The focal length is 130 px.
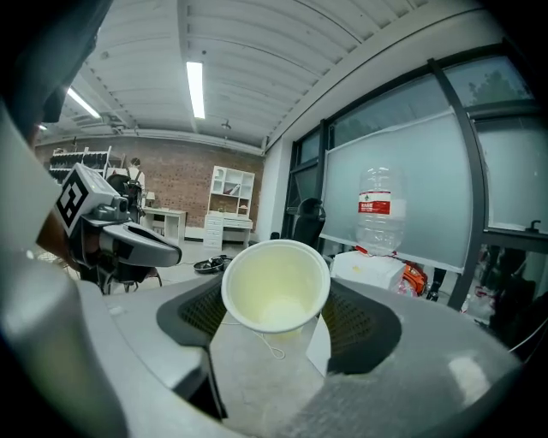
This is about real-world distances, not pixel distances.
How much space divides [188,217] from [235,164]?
5.433 feet

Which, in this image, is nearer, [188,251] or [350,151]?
[350,151]

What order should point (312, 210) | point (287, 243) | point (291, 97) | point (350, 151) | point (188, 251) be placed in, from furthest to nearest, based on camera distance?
1. point (188, 251)
2. point (291, 97)
3. point (350, 151)
4. point (312, 210)
5. point (287, 243)

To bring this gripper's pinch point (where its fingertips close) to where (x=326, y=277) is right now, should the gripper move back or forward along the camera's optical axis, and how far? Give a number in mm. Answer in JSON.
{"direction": "back", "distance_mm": 32}

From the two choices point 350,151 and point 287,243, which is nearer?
point 287,243

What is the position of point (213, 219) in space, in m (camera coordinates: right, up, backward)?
(-1.201, -0.039, -2.429)

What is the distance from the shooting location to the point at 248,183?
2969 millimetres

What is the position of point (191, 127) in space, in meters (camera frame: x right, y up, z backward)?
(-1.839, 2.008, -2.242)

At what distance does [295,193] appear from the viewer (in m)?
2.334

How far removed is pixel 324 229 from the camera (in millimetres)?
1635

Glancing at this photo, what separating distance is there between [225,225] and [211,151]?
175.5 centimetres

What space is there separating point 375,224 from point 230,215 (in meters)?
2.824

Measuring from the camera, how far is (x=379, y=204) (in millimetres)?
460

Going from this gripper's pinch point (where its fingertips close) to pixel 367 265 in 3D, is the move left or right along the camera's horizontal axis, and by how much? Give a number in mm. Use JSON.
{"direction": "right", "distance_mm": 384}

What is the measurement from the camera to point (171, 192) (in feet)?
8.051

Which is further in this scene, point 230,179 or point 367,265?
point 230,179

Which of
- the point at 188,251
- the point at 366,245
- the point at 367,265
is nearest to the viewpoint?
the point at 367,265

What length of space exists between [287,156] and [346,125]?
1231 mm

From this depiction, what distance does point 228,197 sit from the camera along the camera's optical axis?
2906 millimetres

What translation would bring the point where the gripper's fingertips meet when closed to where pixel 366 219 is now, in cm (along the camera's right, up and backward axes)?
(42.6, 4.4, -41.6)

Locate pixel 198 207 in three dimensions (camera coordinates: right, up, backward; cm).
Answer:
(-173.9, 22.9, -271.5)

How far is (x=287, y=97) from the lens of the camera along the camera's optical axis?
5.036 ft

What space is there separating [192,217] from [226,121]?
2.138 m

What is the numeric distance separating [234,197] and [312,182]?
1.853 m

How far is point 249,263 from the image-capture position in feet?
0.305

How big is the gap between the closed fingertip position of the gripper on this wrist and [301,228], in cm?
81.2

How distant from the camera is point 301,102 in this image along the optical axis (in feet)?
5.117
